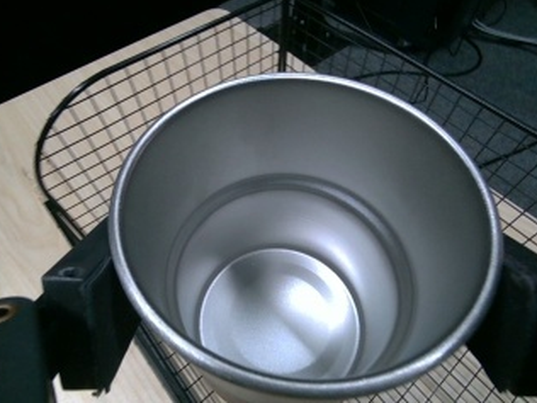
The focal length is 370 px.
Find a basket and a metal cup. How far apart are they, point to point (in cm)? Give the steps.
Basket: pixel (284, 34), depth ≈ 27.8 cm
Metal cup: pixel (306, 233), depth ≈ 12.5 cm
Difference in the image plane ≈ 13.6 cm
Depth difference = 27.8 - 12.5 = 15.3 cm
Distance = sqrt(difference in the image plane^2 + depth difference^2) = sqrt(13.6^2 + 15.3^2) = 20.5 cm
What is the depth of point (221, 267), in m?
0.13
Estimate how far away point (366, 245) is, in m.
0.11
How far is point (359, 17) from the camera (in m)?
1.55
